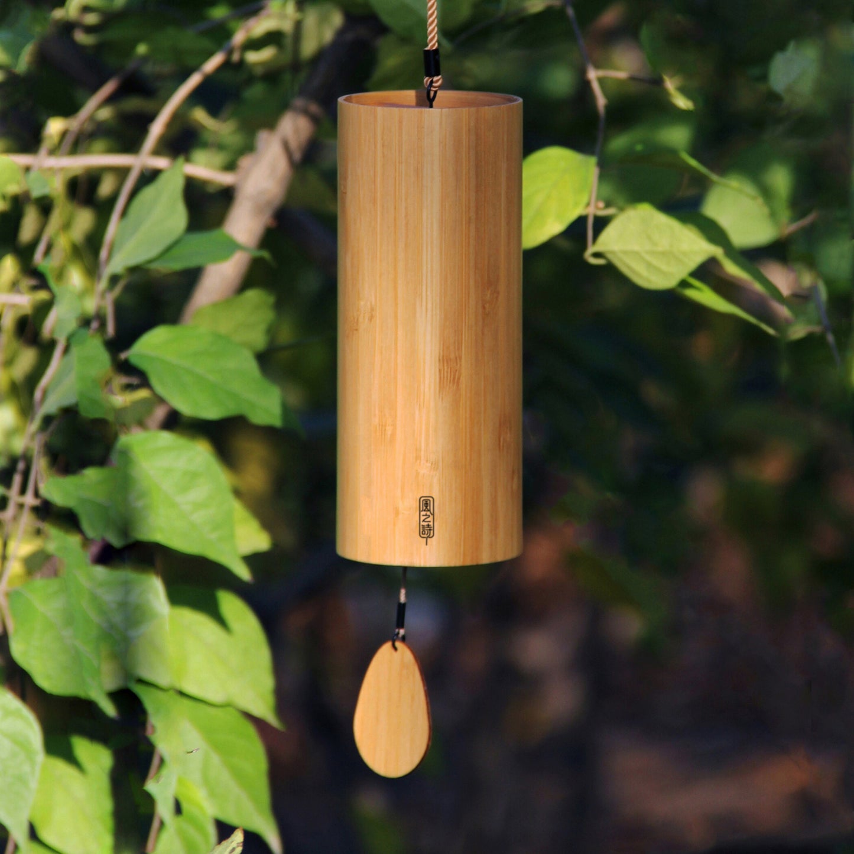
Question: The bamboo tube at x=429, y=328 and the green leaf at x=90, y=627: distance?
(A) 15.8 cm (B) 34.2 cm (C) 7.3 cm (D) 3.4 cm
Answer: (A) 15.8 cm

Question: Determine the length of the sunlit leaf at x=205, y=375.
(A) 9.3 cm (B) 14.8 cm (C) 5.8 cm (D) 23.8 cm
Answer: (C) 5.8 cm

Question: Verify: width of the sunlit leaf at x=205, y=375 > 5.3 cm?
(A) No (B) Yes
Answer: (A) No

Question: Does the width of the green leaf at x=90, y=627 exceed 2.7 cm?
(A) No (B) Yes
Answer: (B) Yes

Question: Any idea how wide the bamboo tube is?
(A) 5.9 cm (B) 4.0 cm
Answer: (A) 5.9 cm

